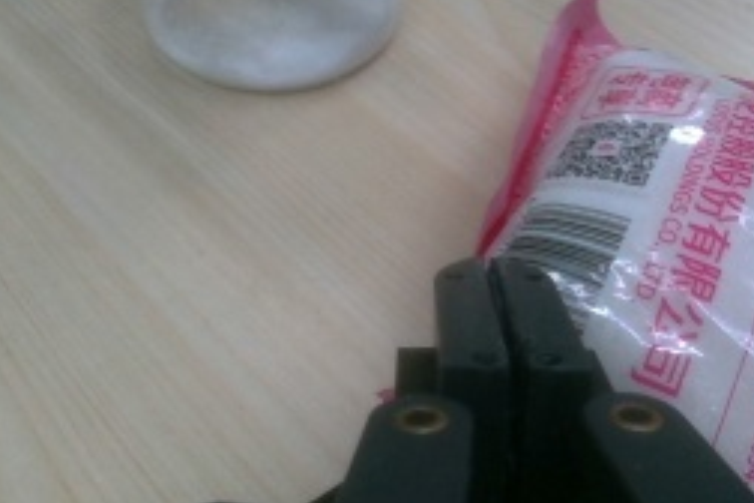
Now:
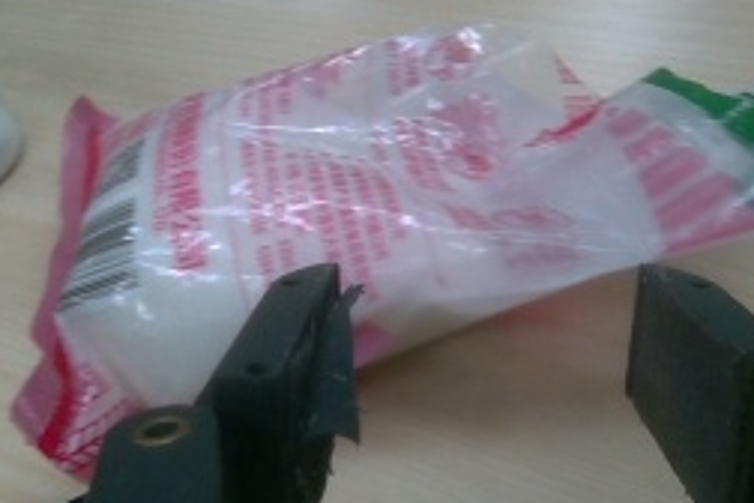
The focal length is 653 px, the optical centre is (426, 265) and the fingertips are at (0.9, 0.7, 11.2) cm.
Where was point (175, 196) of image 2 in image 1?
[684, 260]
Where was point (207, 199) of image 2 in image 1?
[727, 300]
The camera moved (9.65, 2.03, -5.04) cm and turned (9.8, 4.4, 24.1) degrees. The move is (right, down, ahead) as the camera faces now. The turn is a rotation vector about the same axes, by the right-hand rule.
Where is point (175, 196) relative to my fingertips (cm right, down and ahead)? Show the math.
Match in image 1: (684, 260)
Lens distortion: small
Without the rotation = (684, 260) rotated by (-9.8, -4.4, -24.1) degrees = (628, 275)
Parallax in x = 628 − 175 = 453 px
Pixels from centre = 628 − 426 = 202 px
Depth = (focal length × move right − pixels from centre × move ahead) / parallax = (653 × 9.65 − 202 × (-5.04)) / 453 = (6301.45 − (-1018.08)) / 453 = 7319.53 / 453 = 16.2 cm
Right of the camera = (x − centre x) × depth / focal length = (175 − 426) × 16.2 / 653 = -6.2 cm
Down from the camera = (y − centre y) × depth / focal length = (196 − 265) × 16.2 / 653 = -1.7 cm
Offset = (right, down, depth) − fingertips = (-6.2, -1.7, 16.2) − (0.9, 0.7, 11.2) = (-7.1, -2.4, 5.0) cm
Would closing now pinch that exact spot? no
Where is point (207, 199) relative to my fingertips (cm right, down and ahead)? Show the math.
Match in image 1: (727, 300)
Lens distortion: small
Without the rotation = (727, 300) rotated by (-9.8, -4.4, -24.1) degrees = (683, 294)
Parallax in x = 683 − 207 = 476 px
Pixels from centre = 683 − 426 = 257 px
Depth = (focal length × move right − pixels from centre × move ahead) / parallax = (653 × 9.65 − 257 × (-5.04)) / 476 = (6301.45 − (-1295.28)) / 476 = 7596.73 / 476 = 16.0 cm
Right of the camera = (x − centre x) × depth / focal length = (207 − 426) × 16.0 / 653 = -5.4 cm
Down from the camera = (y − centre y) × depth / focal length = (199 − 265) × 16.0 / 653 = -1.6 cm
Offset = (right, down, depth) − fingertips = (-5.4, -1.6, 16.0) − (0.9, 0.7, 11.2) = (-6.3, -2.3, 4.8) cm
Would closing now pinch that exact spot? no
